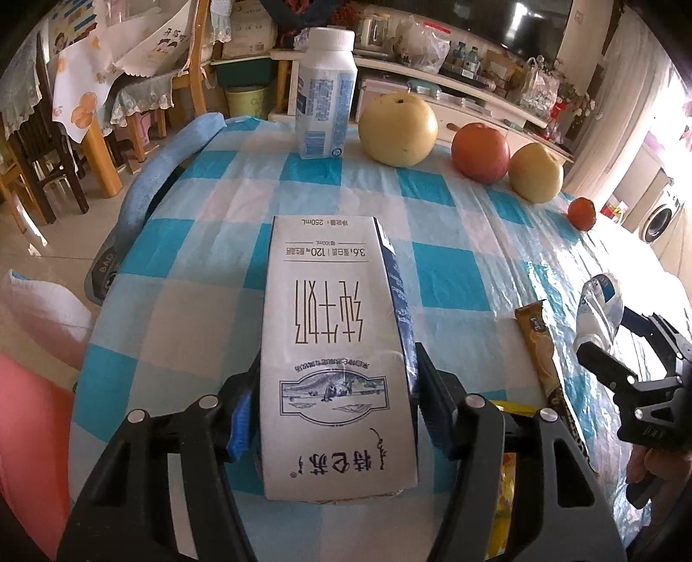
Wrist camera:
Q: How much more distant from the viewpoint is the point at (x=423, y=263) than the point at (x=321, y=473)? Reply in plain English.
A: Roughly 0.114 metres.
Q: Has the point at (x=470, y=119) got more than 0.5 metres of space between it and the camera?
A: Yep
Q: How much extra distance from the camera does the point at (x=418, y=176) have compared with the point at (x=457, y=327)? Reply in plain English.
A: It's 0.096 metres deeper.
